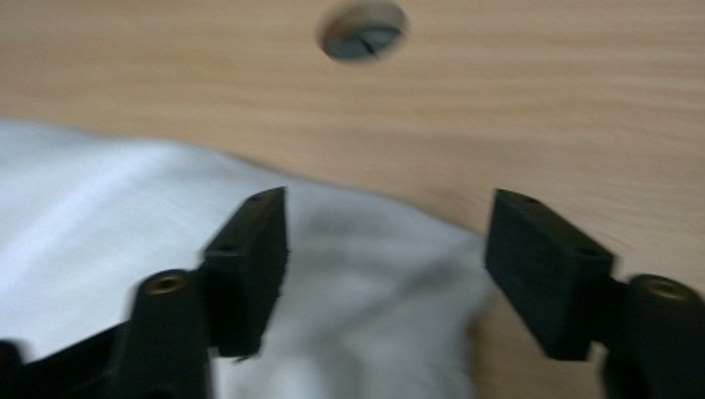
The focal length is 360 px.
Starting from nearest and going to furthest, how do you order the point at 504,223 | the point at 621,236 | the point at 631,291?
the point at 631,291 → the point at 504,223 → the point at 621,236

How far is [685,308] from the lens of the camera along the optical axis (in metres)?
0.061

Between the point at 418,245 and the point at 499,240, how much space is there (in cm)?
5.1

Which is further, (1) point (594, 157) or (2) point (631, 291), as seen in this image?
(1) point (594, 157)

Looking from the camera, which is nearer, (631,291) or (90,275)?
(631,291)

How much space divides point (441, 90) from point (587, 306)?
0.416 feet

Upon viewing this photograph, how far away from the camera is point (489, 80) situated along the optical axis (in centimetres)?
16.9

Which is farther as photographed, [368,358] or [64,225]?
[64,225]

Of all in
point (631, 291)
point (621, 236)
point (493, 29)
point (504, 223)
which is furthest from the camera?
point (493, 29)

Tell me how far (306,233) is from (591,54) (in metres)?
0.152

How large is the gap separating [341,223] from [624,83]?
135 millimetres

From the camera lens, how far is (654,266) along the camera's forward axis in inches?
4.80

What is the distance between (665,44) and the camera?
0.157 meters

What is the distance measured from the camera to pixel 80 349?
60 millimetres

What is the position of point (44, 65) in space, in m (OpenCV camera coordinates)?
(-0.220, -0.096, 0.257)

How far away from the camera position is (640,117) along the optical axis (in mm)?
145

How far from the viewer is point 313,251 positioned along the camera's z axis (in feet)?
0.496

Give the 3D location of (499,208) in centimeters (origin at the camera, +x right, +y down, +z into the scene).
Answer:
(3.8, 0.2, 9.4)

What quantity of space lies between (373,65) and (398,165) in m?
0.063

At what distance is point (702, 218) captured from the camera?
0.410ft

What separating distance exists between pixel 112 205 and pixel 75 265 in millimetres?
33

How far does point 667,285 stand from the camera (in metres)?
0.066

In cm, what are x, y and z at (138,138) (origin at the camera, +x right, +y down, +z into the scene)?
(-12.1, -3.4, 20.3)
